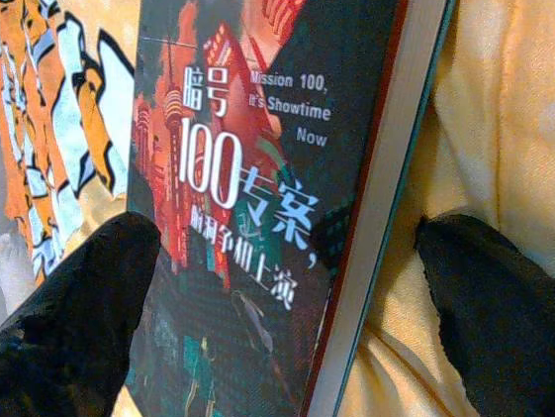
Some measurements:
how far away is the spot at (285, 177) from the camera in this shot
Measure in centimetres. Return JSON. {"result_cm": 10.3}
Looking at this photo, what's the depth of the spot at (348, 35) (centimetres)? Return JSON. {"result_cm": 8.2}
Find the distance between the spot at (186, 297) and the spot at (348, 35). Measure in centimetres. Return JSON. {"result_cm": 12.1}
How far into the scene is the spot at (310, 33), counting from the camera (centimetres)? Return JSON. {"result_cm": 8.8}
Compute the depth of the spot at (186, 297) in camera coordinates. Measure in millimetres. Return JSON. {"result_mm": 163}
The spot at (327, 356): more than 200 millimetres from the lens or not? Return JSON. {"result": false}
